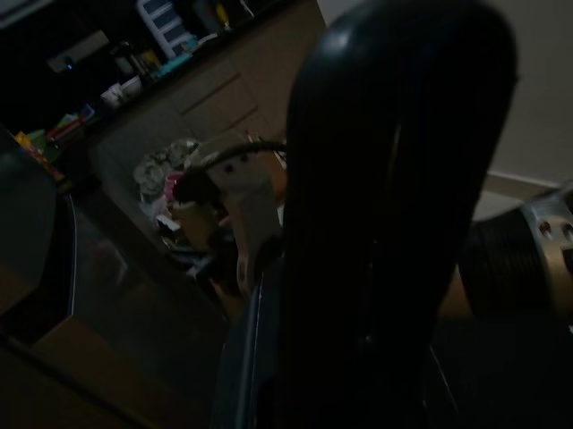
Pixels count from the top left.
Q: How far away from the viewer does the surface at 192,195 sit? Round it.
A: It's 10 inches away.
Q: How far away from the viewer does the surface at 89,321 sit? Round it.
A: It's 15 inches away.
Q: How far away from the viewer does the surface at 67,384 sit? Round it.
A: It's 15 inches away.
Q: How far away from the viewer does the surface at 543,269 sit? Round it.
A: It's 8 inches away.
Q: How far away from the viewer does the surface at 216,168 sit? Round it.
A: It's 9 inches away.
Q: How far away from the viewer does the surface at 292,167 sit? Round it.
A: It's 2 inches away.
